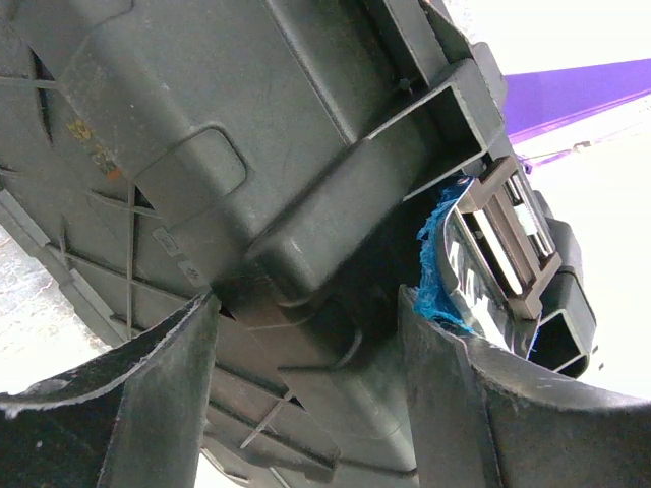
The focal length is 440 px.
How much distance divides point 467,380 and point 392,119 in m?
0.09

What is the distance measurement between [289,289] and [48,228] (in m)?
0.18

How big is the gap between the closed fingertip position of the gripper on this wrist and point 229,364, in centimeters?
5.7

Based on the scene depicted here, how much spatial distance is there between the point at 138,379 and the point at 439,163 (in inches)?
4.58

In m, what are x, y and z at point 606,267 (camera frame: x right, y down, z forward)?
(0.368, 0.031, 0.583)

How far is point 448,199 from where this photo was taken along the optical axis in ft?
0.48

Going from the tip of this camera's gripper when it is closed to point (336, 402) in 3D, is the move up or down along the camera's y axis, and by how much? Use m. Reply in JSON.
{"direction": "down", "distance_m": 0.031}

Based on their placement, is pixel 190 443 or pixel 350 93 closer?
pixel 190 443

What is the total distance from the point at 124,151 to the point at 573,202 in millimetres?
597

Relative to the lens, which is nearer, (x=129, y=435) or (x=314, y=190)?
(x=129, y=435)

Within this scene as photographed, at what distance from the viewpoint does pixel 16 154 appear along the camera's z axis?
19.4 cm

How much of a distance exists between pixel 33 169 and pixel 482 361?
0.20m

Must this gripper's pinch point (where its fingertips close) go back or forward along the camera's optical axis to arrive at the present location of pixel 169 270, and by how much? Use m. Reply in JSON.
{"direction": "forward", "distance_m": 0.026}

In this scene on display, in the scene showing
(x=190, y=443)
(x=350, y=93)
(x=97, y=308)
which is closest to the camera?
(x=190, y=443)

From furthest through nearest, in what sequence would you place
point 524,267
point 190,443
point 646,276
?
point 646,276 > point 524,267 > point 190,443

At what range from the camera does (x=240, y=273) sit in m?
0.12

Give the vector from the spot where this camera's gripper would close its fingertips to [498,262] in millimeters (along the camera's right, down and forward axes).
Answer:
(67, -12, 7)

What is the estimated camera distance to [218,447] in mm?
255

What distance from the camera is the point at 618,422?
4.5 centimetres

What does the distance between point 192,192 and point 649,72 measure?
382 millimetres

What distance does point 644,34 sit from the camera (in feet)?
1.50

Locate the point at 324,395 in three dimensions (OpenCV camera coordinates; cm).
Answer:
(0.0, 4.8, 13.9)

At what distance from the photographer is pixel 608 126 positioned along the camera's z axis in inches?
14.86

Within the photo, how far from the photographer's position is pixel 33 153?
0.600 feet

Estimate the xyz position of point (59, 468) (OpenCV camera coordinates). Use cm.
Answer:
(-3.4, 2.9, 5.5)

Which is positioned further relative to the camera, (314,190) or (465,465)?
(314,190)

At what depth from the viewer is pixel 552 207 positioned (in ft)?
1.97
